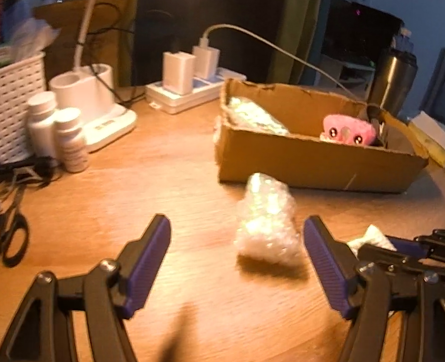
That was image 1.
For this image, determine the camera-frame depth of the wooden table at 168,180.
0.231 m, roughly.
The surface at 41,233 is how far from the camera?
That's 0.156 m.
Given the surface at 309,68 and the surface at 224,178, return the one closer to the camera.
The surface at 224,178.
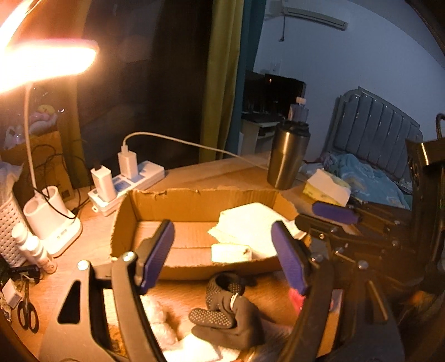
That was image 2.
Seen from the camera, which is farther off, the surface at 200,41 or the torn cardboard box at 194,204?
It's the surface at 200,41.
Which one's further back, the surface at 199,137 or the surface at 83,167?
The surface at 199,137, by depth.
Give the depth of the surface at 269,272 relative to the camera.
Roughly 0.223 m from the viewpoint.
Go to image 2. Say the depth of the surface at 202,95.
The depth is 0.863 m.
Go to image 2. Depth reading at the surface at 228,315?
It's about 0.144 m away.
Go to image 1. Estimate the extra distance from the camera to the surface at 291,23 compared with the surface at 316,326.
About 0.613 m further away.
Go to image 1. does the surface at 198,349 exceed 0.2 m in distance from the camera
No
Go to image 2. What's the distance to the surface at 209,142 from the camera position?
Its depth is about 0.939 m.
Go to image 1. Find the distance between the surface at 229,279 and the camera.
Roughly 0.162 m from the viewpoint.
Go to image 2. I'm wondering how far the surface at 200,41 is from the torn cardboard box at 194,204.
About 0.869 m apart.
